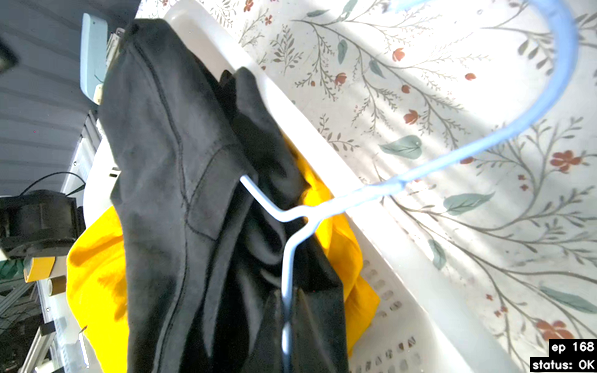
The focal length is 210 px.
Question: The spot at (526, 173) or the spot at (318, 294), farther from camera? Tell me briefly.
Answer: Farther: the spot at (526, 173)

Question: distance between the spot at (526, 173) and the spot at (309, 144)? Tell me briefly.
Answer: Straight line: 6.3 inches.

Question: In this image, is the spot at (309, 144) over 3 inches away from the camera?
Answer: Yes.

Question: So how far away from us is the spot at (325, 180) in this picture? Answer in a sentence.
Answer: The camera is 4.4 inches from the spot at (325, 180).

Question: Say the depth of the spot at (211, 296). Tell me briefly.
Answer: 4.7 inches from the camera.

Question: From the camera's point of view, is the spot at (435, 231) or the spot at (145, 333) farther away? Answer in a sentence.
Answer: I'd go with the spot at (435, 231).

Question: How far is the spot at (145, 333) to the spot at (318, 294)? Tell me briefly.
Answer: Roughly 4.3 inches.

